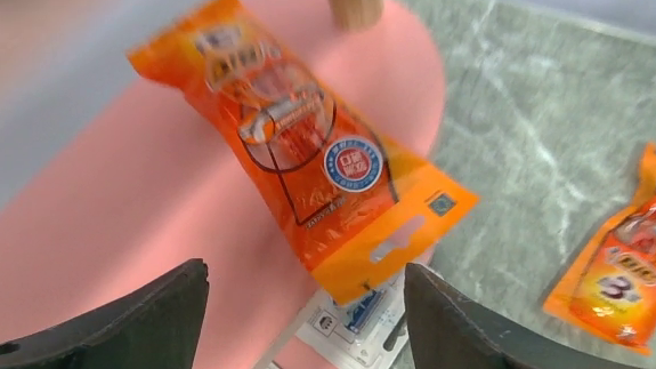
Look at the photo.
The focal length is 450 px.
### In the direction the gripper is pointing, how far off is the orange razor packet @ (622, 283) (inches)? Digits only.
3.7

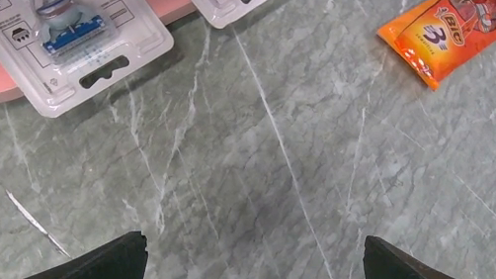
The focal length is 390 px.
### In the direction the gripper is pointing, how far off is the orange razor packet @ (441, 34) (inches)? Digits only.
10.0

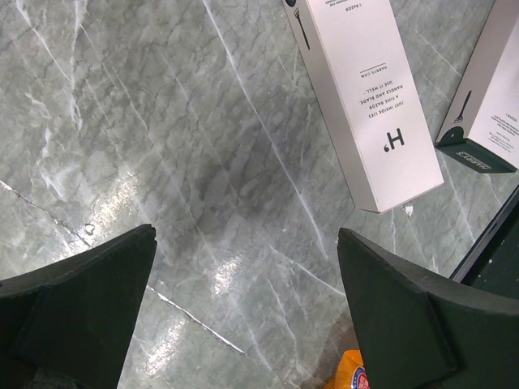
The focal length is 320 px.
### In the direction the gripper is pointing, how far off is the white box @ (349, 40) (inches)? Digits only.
5.0

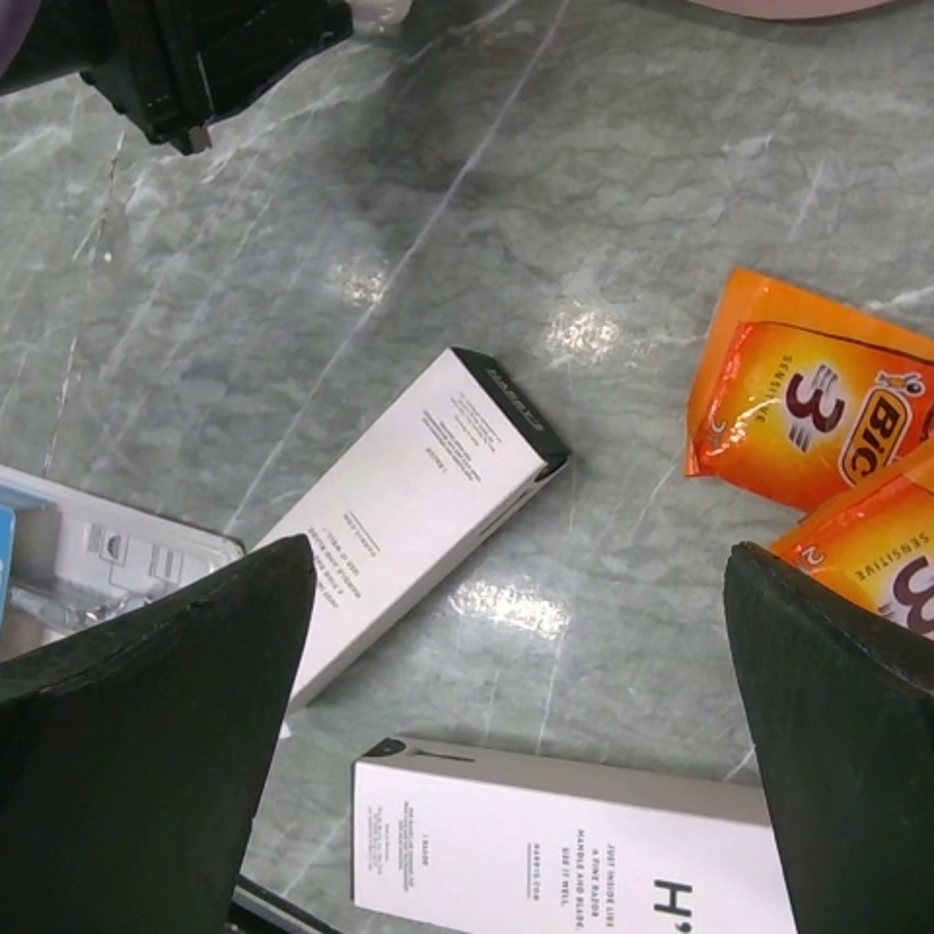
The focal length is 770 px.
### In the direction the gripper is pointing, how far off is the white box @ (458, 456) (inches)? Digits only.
3.8

